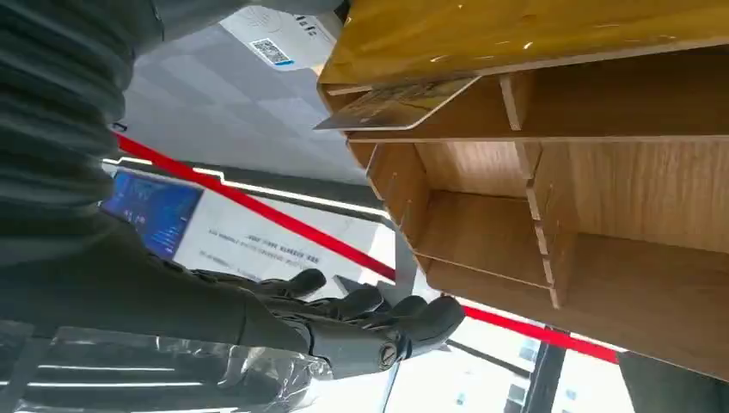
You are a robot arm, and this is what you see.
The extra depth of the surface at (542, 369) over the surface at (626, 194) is 2.74 metres.
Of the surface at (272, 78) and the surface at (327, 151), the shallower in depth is the surface at (272, 78).
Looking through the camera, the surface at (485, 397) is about 3.30 metres away.
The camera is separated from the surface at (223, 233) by 4.54 metres.
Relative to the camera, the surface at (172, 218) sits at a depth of 5.16 metres.
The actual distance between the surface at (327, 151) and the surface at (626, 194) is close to 2.84 metres.
